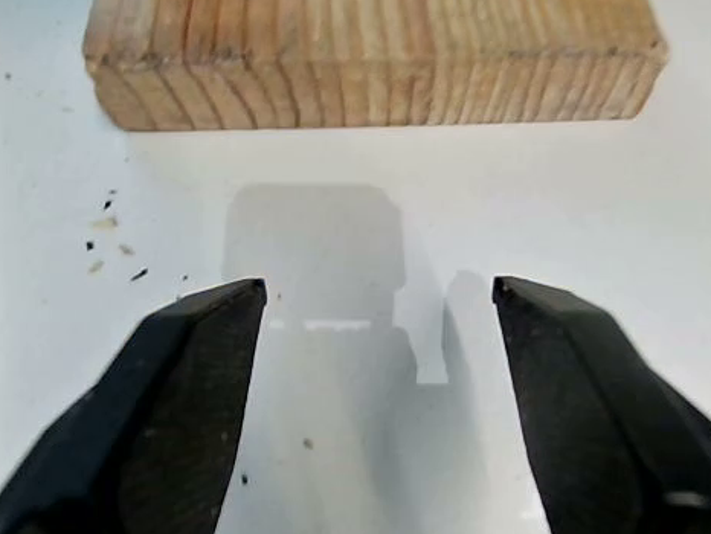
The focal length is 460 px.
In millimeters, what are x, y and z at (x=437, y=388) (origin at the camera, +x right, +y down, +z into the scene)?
(21, 31, 118)

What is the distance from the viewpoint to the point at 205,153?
143mm

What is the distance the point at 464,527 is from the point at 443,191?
8.9cm

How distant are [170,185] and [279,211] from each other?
3.3 cm

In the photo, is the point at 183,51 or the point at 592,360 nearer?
the point at 592,360

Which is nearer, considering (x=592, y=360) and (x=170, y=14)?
(x=592, y=360)

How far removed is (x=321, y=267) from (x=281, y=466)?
51mm

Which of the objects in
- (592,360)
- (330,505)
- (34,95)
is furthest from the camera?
(34,95)

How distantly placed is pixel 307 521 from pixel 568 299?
3.11 inches

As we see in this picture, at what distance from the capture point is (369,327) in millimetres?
125

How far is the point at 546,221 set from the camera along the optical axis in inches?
5.22

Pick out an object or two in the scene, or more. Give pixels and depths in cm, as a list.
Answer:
- seat board [376, 14]: 13.1 cm

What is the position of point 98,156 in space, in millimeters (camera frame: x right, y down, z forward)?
(-75, -32, 143)

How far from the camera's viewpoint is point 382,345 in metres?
0.123

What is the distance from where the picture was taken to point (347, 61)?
126 mm

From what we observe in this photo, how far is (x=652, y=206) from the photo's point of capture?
13.3 cm

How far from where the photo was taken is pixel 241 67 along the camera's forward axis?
0.127m

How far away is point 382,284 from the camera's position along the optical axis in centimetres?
12.8
